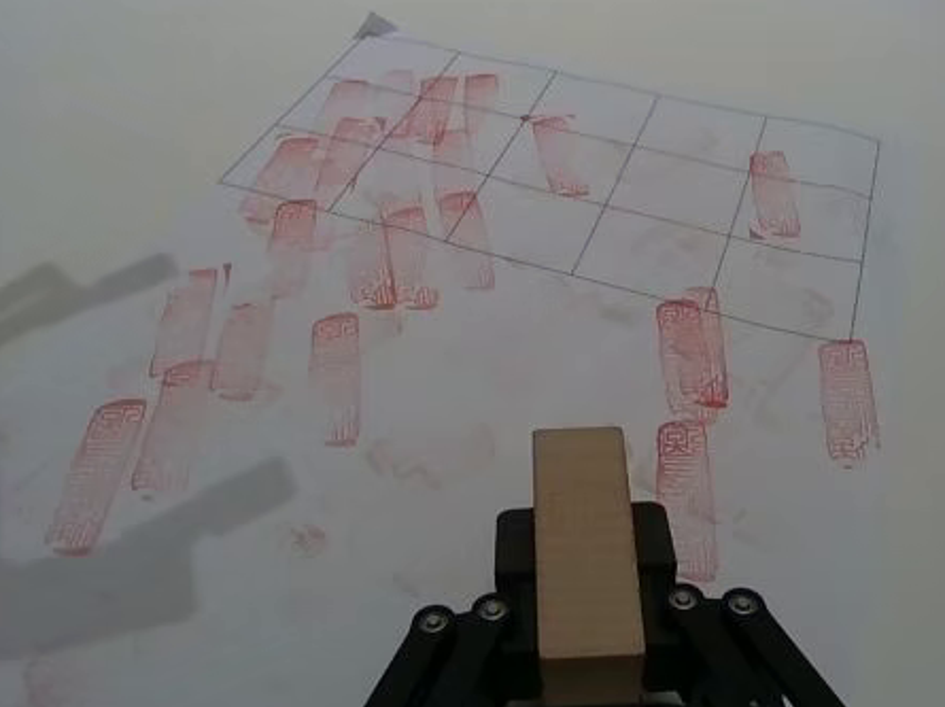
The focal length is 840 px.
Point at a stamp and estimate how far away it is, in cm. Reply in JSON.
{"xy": [102, 457], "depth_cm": 20.6}
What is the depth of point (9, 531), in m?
0.19
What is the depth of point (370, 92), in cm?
30.2
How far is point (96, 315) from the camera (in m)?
0.23
